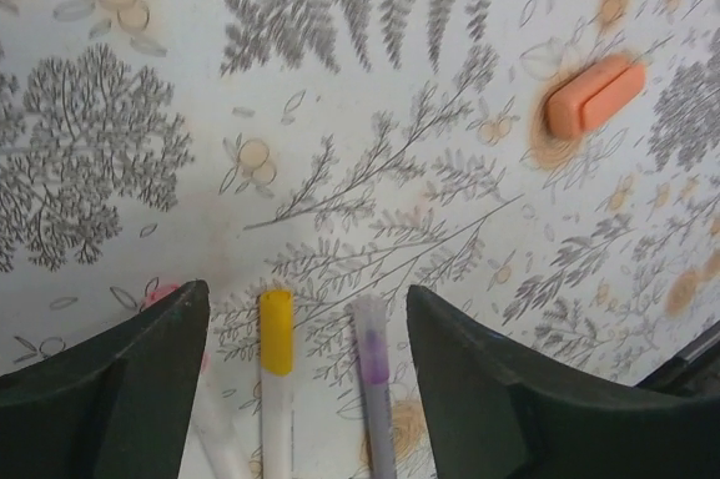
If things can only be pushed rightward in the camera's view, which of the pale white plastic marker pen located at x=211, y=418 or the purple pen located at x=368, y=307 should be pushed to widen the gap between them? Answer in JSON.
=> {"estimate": "the purple pen"}
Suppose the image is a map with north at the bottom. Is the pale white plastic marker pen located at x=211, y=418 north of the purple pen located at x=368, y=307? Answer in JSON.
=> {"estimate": "yes"}
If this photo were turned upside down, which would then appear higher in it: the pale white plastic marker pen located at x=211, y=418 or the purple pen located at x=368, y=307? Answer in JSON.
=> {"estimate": "the pale white plastic marker pen"}
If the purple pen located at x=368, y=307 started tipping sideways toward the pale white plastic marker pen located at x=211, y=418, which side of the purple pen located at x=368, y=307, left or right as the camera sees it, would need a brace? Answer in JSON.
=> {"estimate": "left"}
